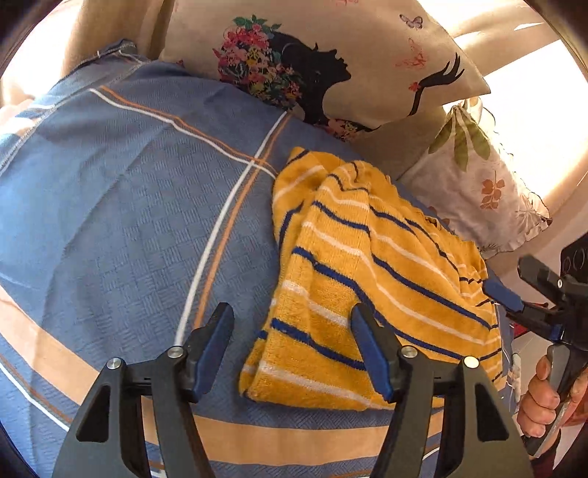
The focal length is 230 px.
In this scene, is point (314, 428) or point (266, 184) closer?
point (314, 428)

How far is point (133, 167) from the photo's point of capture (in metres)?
0.130

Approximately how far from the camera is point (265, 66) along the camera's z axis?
0.632 ft

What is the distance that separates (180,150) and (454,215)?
0.487 metres

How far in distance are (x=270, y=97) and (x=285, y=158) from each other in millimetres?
101

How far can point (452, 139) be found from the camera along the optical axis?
269 mm

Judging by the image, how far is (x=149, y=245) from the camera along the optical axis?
0.378ft

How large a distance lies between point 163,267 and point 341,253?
0.358 feet

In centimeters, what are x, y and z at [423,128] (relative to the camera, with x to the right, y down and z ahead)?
(22.4, -20.4, 30.2)

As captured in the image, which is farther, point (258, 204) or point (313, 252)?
point (258, 204)

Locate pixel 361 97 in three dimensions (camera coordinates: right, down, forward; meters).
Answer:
(0.081, -0.178, 0.217)

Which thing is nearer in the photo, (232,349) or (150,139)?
(232,349)

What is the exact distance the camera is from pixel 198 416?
8.3cm

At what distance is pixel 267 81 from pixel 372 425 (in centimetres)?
35.2

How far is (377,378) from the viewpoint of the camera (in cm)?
7.2

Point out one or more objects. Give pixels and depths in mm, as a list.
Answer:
- small yellow sweater (368, 279): 142 mm
- blue bedsheet (129, 221): 114 mm
- leaf-print pillow (478, 191): 311 mm

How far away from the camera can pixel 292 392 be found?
0.099 meters

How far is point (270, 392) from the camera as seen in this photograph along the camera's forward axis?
95mm
